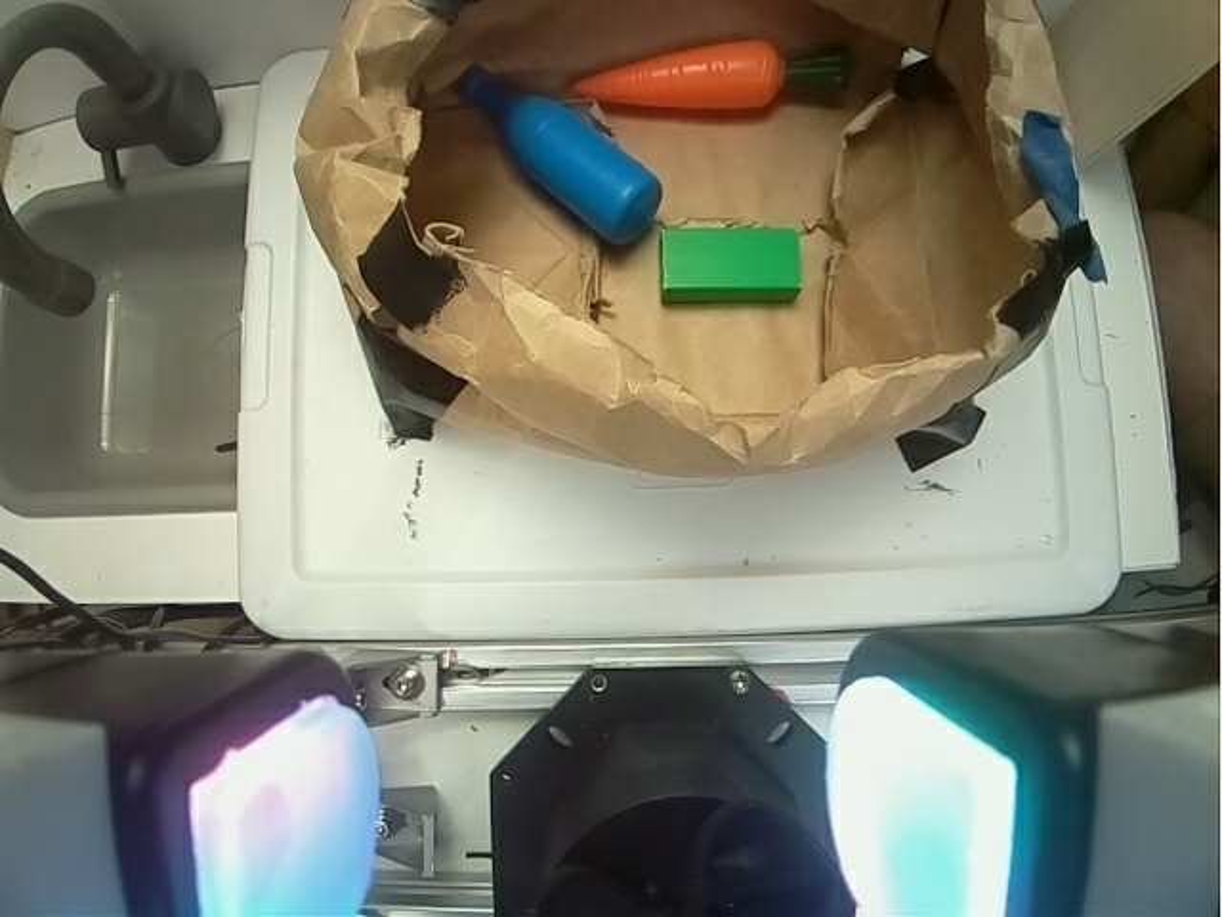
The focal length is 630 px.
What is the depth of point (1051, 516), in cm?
27.6
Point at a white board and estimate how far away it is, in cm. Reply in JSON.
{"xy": [669, 545], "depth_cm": 28.2}
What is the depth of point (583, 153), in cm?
26.1
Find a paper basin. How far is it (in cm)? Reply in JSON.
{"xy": [632, 411], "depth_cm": 17.2}
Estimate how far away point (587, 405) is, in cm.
17.5
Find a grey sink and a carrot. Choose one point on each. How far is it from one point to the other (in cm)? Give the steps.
Grey sink: pixel (117, 363), depth ≈ 30.9 cm
Carrot: pixel (688, 77), depth ≈ 28.4 cm
Difference in the image plane ≈ 31.5 cm
Depth difference = 30.9 − 28.4 = 2.5 cm
Total distance = √(difference in the image plane² + depth difference²) = √(31.5² + 2.5²) = 31.6 cm
